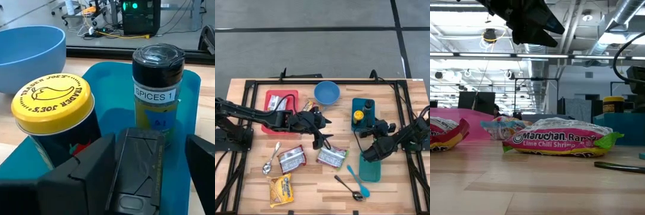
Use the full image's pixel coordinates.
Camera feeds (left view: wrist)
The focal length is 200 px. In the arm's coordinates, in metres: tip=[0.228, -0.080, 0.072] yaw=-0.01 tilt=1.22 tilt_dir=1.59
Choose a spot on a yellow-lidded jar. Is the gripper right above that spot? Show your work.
Yellow-lidded jar: at (55, 113)
Spot straight below the gripper: (152, 150)
Error right in the image ≈ -0.053 m
Error up in the image ≈ 0.009 m
Image right, in the arm's axes = (cos(yaw), sin(yaw)) = (cos(-0.01), sin(-0.01)) = (1.000, -0.010)
Image up, in the arm's axes = (-sin(yaw), cos(yaw)) = (0.010, 1.000)
Move = error right × image right + error up × image up = -0.053 × (1.000, -0.010) + 0.009 × (0.010, 1.000) = (-0.053, 0.010) m
Goal = tip + move = (0.228, -0.080) + (-0.053, 0.010) = (0.175, -0.070) m
Distance to move = √((-0.053)² + 0.010²) = 0.054 m
Lined up (within 0.02 m)? 0.054 ≥ 0.02, so no
